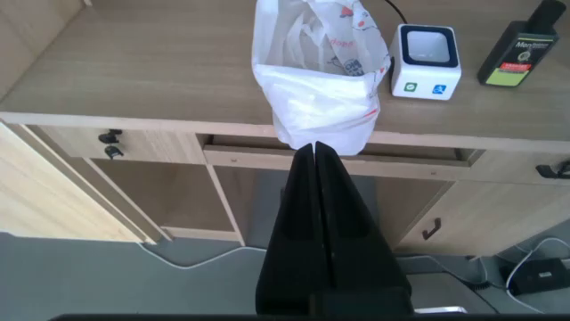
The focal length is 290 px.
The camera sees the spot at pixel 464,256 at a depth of 0.994 metres.
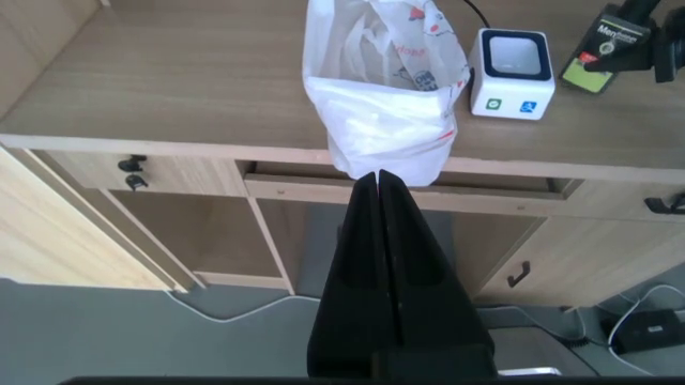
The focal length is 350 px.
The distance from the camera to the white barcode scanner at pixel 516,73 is 0.432 metres.
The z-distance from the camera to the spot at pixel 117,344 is 0.963 metres.
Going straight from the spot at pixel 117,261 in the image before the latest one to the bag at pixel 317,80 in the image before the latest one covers 1.009 metres.
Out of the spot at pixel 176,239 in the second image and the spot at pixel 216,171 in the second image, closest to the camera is the spot at pixel 216,171 in the second image.
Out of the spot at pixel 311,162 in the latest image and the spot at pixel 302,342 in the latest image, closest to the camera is the spot at pixel 311,162 in the latest image.
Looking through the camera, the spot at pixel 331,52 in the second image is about 0.462 metres away.
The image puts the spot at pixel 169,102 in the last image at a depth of 0.484 metres.
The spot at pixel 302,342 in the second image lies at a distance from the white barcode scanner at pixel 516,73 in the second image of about 0.831 metres.
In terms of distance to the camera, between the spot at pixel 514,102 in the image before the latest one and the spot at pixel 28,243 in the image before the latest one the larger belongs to the spot at pixel 28,243 in the image before the latest one.
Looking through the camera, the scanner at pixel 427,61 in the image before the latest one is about 0.432 metres away.
